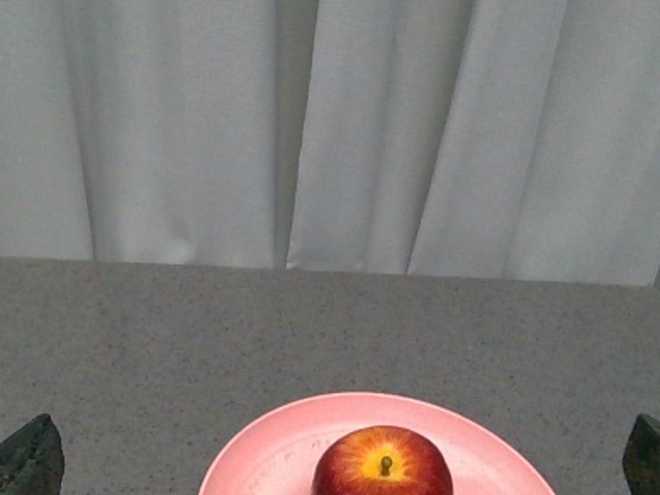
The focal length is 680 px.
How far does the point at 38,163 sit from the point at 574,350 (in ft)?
1.743

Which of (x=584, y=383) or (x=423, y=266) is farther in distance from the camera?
(x=423, y=266)

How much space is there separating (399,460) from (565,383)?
263 mm

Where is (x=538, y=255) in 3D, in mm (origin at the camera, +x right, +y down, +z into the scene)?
(217, 10, 731)

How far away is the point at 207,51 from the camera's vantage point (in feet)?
1.963

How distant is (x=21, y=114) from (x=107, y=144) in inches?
3.20

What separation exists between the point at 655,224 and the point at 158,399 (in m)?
0.529

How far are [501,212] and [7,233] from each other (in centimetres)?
50.0

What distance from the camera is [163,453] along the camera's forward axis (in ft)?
1.504

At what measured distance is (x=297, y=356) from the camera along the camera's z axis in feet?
1.877

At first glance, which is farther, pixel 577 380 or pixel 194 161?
pixel 194 161

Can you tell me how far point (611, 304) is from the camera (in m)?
0.709

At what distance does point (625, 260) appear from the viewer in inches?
29.14

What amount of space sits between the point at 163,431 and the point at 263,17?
354 millimetres

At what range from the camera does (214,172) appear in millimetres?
654

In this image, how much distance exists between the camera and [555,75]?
64.6 centimetres

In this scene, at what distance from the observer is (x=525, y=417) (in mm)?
535

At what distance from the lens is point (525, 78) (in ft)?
2.069

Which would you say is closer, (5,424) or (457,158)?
(5,424)

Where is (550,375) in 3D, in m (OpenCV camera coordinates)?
(0.189, 0.111, 0.589)

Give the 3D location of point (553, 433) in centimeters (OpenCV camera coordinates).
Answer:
(17.1, 14.3, 52.2)

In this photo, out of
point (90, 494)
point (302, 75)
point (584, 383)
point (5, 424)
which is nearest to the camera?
point (90, 494)

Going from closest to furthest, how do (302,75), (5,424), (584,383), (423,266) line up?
1. (5,424)
2. (584,383)
3. (302,75)
4. (423,266)
